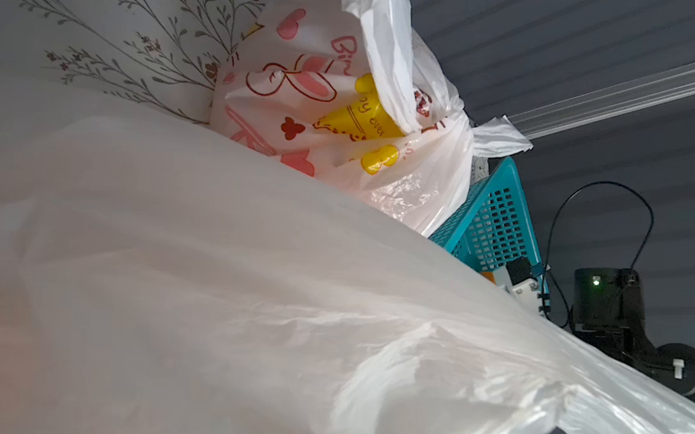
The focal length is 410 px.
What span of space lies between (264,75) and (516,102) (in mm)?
557

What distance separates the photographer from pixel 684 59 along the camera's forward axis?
1.924ft

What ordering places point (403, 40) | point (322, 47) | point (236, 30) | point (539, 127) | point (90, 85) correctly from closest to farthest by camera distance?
point (403, 40) → point (90, 85) → point (322, 47) → point (236, 30) → point (539, 127)

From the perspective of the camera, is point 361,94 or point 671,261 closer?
point 361,94

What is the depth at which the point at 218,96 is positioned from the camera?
0.339 m

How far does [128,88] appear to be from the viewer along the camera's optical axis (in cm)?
31.4

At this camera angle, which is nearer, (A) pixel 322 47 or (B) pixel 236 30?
(A) pixel 322 47

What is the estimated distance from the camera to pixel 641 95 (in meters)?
0.645

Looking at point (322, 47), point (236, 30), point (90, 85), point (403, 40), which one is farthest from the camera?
point (236, 30)

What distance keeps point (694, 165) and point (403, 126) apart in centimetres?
59.3

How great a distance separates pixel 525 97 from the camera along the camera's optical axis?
2.345 feet

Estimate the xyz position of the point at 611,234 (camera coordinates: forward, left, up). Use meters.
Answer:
(0.657, -0.456, -0.027)

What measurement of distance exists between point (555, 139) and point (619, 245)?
0.724ft

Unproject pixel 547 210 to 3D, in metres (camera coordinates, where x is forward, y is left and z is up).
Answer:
(0.739, -0.378, 0.012)

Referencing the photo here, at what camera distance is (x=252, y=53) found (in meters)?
0.347

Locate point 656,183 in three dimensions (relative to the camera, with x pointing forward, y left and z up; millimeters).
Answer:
(625, -509, 54)

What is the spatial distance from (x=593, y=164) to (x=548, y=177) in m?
0.079

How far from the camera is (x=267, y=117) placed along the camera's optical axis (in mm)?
316

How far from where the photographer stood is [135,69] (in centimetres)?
32.1

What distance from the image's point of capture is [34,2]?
285 millimetres

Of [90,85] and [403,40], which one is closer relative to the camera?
[403,40]

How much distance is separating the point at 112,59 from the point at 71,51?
0.022 m

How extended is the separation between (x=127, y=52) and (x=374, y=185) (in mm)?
188
